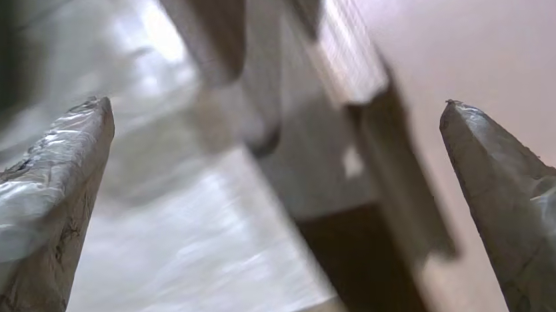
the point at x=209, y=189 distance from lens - 59.0 centimetres
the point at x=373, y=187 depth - 31.2 centimetres
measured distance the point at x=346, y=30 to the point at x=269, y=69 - 5.4 centimetres
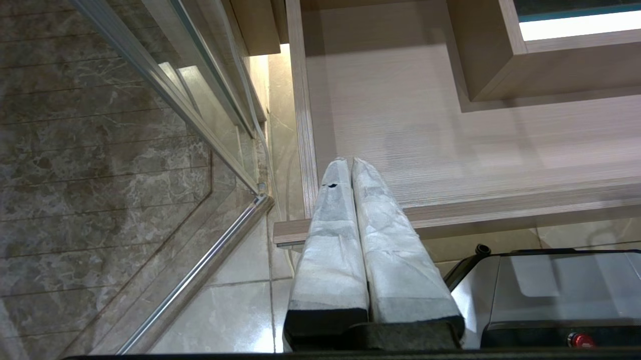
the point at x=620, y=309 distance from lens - 42.2 centimetres
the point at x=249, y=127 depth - 64.4 centimetres
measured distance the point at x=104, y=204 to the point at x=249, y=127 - 33.2 centimetres
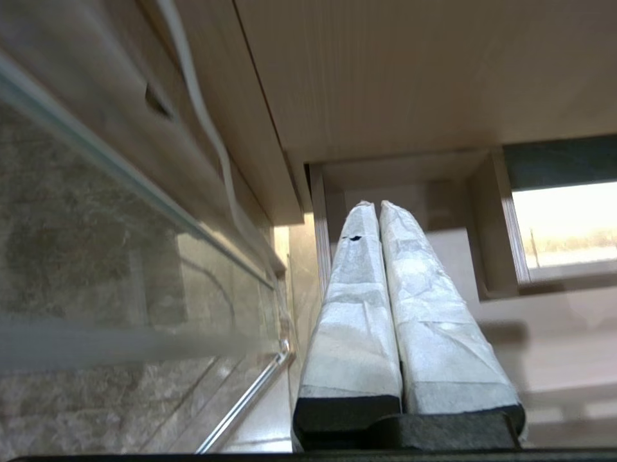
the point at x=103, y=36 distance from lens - 24.0 centimetres
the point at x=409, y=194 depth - 69.0 centimetres
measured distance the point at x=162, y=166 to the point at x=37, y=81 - 13.6 centimetres
